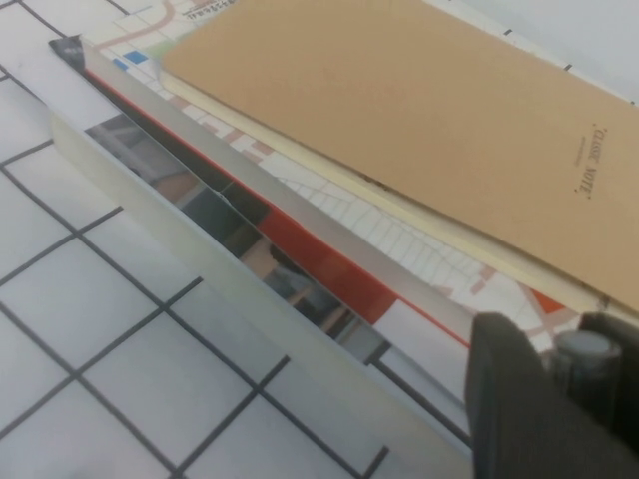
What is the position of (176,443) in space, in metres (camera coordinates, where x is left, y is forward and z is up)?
(0.043, 0.196, -0.064)

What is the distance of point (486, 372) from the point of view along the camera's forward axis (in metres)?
0.097

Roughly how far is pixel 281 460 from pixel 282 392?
0.024 meters

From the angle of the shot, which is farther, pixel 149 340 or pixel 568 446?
pixel 149 340

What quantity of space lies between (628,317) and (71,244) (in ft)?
0.654

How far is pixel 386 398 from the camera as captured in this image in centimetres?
19.0

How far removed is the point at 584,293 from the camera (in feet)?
0.647

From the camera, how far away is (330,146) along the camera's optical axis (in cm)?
21.0

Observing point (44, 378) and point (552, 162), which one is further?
point (552, 162)

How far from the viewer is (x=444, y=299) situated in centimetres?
19.3

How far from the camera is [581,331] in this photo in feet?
0.369

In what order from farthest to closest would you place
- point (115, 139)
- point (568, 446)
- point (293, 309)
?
point (115, 139) > point (293, 309) > point (568, 446)

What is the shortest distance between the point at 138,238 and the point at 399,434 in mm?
126

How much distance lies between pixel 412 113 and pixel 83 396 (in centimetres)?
15.5

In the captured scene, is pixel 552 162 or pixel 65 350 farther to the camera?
pixel 552 162

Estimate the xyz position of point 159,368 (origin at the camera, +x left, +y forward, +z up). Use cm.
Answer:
(5.3, 21.0, -4.3)

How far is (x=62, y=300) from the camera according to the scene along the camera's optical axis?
8.60 inches

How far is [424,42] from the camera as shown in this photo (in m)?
0.269

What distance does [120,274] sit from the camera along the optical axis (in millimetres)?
230

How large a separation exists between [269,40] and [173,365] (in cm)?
13.2

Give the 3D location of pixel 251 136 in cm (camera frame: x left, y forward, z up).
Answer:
(2.1, 21.5, 3.9)

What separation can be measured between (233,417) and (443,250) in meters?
0.091

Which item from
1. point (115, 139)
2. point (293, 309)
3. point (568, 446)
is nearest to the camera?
point (568, 446)
